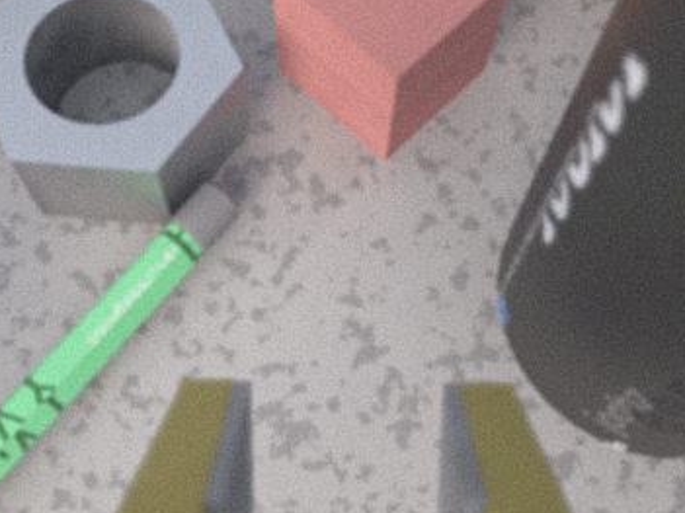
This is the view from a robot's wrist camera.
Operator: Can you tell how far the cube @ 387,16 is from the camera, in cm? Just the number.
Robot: 15.1
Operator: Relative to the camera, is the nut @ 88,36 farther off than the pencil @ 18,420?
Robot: Yes.
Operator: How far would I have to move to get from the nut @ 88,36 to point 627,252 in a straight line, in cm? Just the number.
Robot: 10.5
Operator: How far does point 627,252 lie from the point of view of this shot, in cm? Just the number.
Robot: 10.4
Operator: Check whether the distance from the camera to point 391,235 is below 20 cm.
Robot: Yes.
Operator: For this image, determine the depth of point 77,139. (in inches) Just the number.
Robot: 5.8
